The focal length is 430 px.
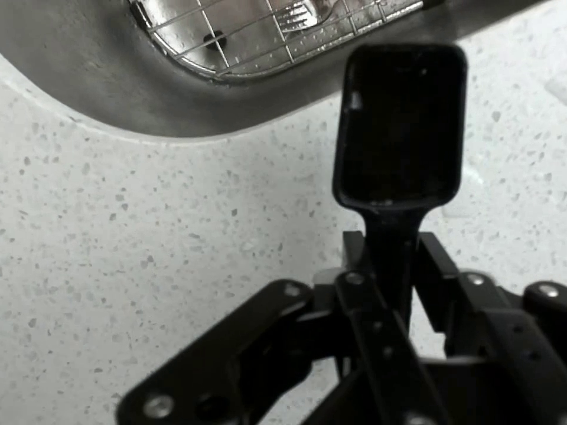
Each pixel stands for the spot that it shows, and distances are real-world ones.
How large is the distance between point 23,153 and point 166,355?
11.4 centimetres

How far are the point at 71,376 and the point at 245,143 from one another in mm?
148

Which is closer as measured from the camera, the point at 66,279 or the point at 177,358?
the point at 177,358

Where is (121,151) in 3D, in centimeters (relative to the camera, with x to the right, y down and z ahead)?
(-7.0, -2.6, 19.2)

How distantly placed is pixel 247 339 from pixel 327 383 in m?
0.148

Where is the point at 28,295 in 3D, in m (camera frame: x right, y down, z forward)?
(-0.119, 0.039, 0.211)

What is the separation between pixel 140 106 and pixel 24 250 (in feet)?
0.393

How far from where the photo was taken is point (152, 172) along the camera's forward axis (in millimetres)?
195

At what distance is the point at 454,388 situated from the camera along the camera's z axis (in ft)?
0.279

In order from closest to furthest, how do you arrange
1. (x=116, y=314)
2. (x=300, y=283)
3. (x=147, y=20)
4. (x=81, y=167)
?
(x=300, y=283) → (x=81, y=167) → (x=116, y=314) → (x=147, y=20)

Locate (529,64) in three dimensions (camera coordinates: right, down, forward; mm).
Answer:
(108, -65, 185)

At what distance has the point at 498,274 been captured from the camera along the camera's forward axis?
0.700 ft

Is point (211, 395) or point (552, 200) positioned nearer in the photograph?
point (211, 395)

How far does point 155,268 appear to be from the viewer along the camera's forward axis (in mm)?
208

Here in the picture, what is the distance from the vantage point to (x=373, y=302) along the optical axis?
0.359 ft

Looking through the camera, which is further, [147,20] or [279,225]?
[147,20]

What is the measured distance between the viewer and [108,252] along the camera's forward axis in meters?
0.206

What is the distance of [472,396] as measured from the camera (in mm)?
83

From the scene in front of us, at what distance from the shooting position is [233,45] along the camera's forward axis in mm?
394

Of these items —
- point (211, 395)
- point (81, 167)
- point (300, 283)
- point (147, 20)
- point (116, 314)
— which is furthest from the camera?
point (147, 20)

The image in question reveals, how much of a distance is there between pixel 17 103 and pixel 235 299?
0.126m

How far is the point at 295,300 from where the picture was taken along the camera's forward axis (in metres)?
0.114

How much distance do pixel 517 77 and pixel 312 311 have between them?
145 millimetres
